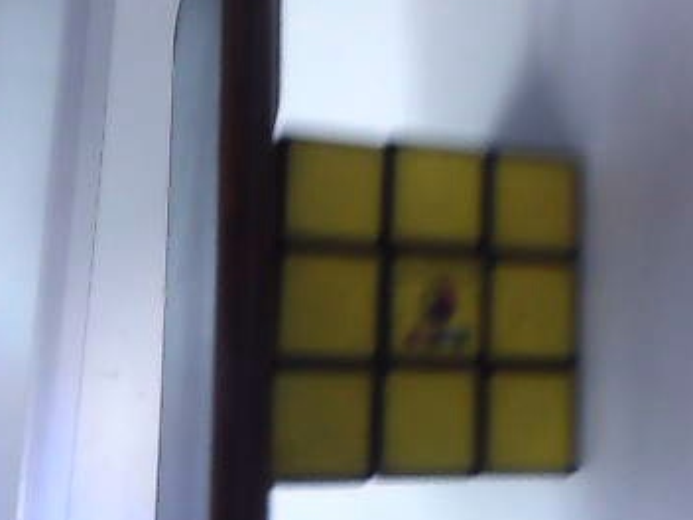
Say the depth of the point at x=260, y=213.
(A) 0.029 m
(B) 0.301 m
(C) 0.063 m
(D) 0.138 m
(D)
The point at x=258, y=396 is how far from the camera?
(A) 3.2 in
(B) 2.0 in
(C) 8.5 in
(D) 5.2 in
(D)
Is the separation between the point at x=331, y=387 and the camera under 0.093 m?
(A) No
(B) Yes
(A)
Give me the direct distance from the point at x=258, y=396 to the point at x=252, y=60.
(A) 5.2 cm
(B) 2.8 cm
(A)
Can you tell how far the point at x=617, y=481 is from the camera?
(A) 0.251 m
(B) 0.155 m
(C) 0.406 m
(B)
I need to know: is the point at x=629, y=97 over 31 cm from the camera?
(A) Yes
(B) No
(B)
